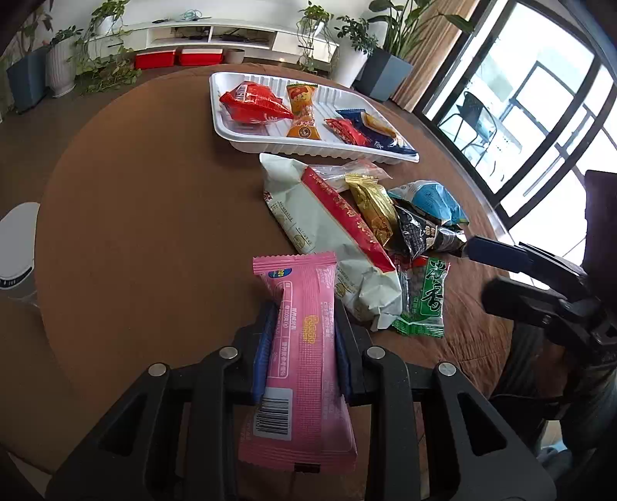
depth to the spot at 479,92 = 1.71 metres
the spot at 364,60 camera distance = 1.69 metres
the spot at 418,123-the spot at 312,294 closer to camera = the spot at 312,294
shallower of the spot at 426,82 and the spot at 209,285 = the spot at 209,285
